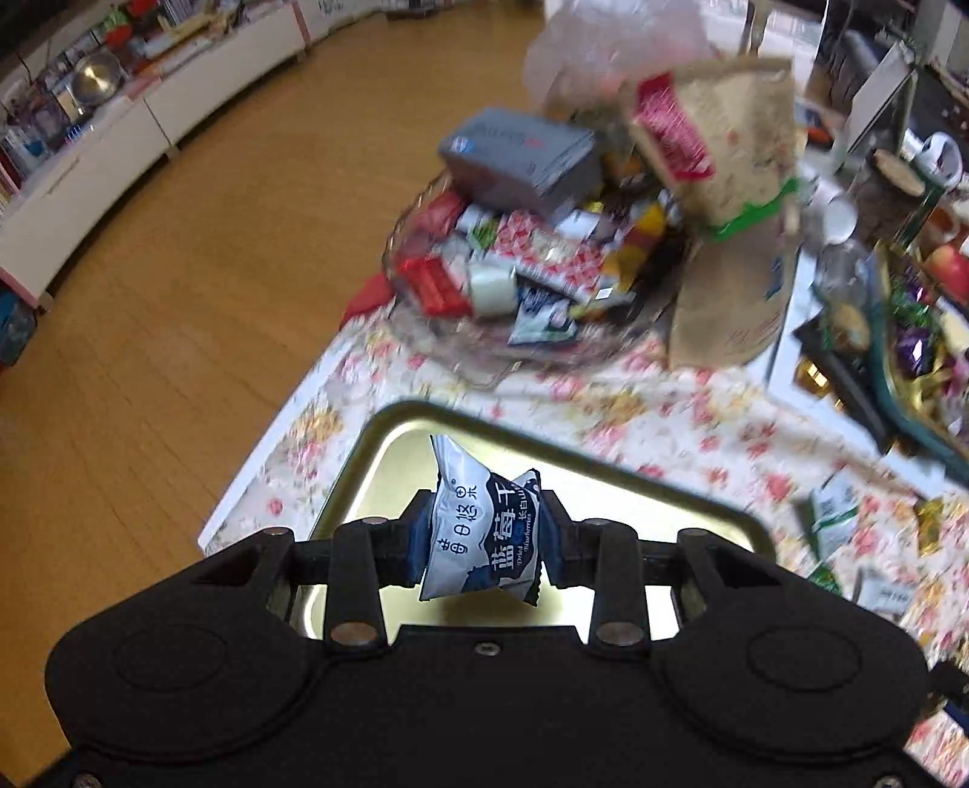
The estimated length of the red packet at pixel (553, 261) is 8.5 cm.
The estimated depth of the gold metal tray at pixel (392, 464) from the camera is 31.8 cm.
